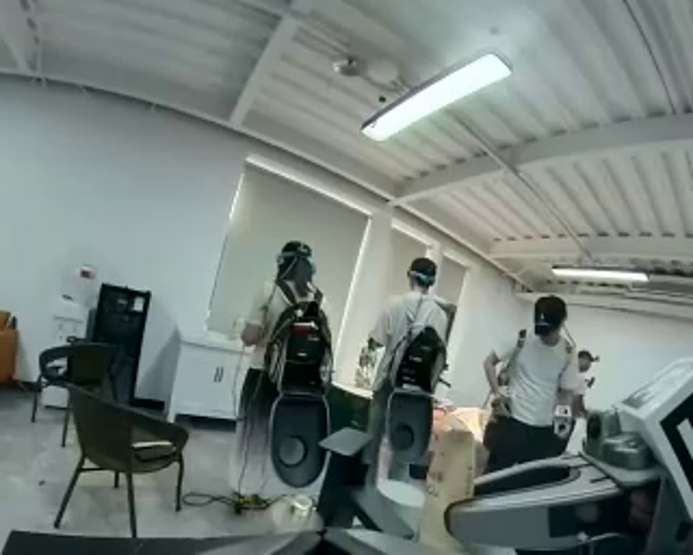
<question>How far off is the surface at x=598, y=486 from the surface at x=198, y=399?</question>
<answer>270 centimetres</answer>
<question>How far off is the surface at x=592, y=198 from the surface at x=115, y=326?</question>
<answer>426 centimetres</answer>
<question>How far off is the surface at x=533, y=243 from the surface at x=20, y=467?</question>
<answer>534 centimetres</answer>
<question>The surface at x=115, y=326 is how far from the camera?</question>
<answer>212 centimetres</answer>
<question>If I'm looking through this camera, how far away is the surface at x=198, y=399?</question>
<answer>232 centimetres</answer>
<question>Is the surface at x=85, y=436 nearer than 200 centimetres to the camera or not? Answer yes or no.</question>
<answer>yes</answer>
